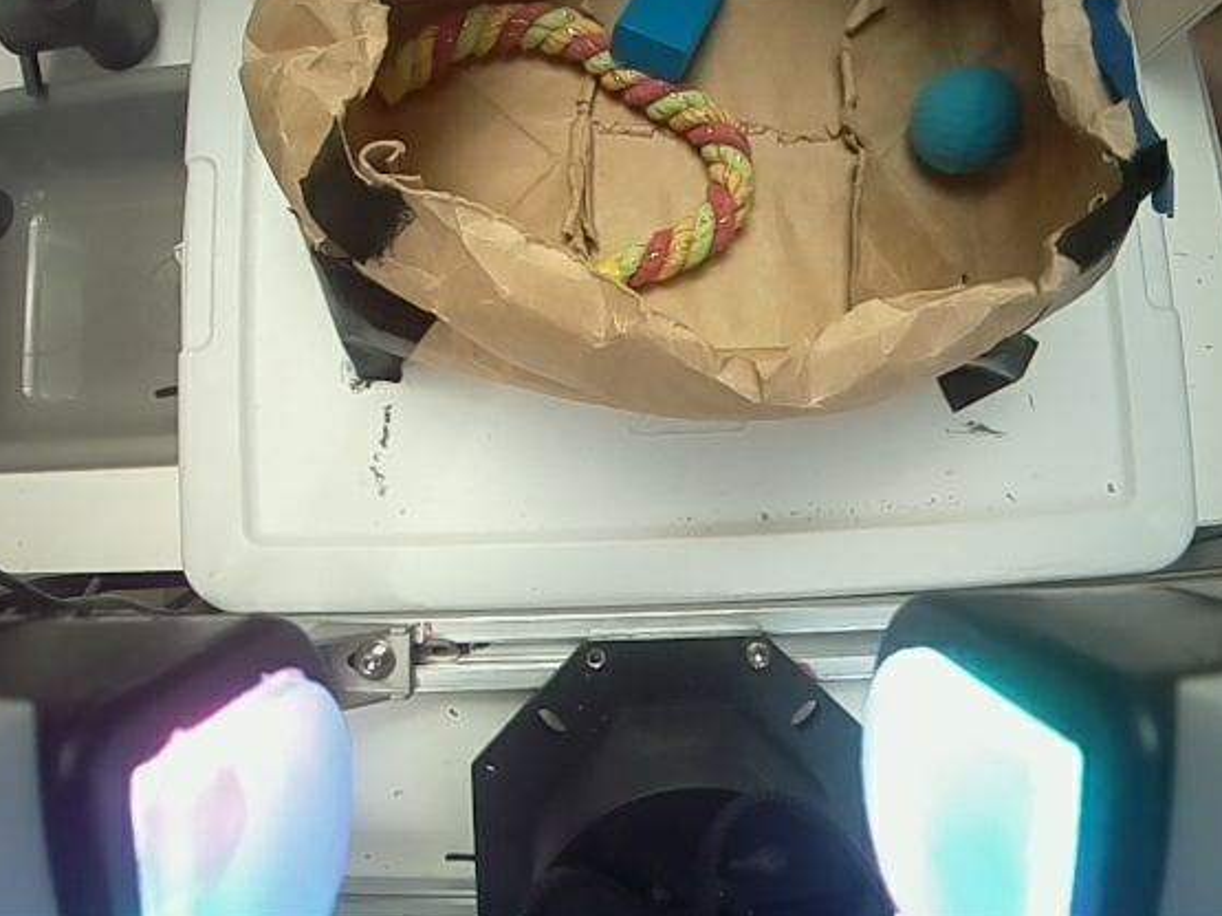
**the blue ball, width
(Unit: cm)**
roughly 4.0cm

**The brown paper bag and the blue block: which of them is farther from the lens?**
The blue block is further.

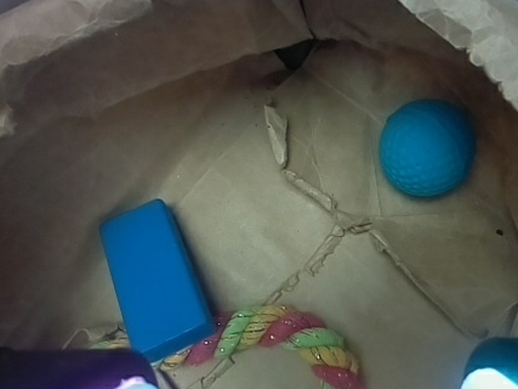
**the flat blue block, width
(Unit: cm)**
roughly 3.1cm

